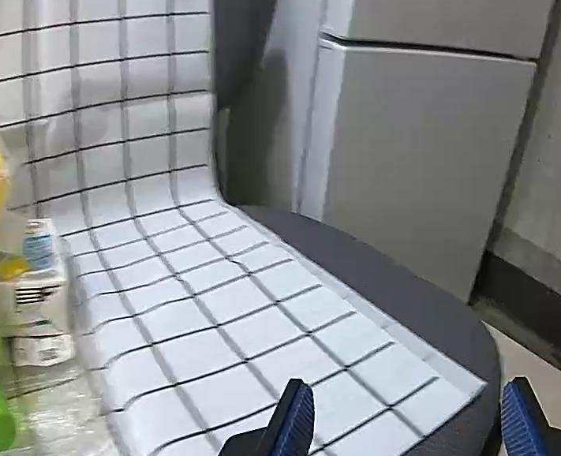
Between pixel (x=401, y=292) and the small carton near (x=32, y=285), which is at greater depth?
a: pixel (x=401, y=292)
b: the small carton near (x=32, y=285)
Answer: a
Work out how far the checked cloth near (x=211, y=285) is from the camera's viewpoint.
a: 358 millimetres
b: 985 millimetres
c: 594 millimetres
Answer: a
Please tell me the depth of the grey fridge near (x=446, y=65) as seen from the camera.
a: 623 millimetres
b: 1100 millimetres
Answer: a
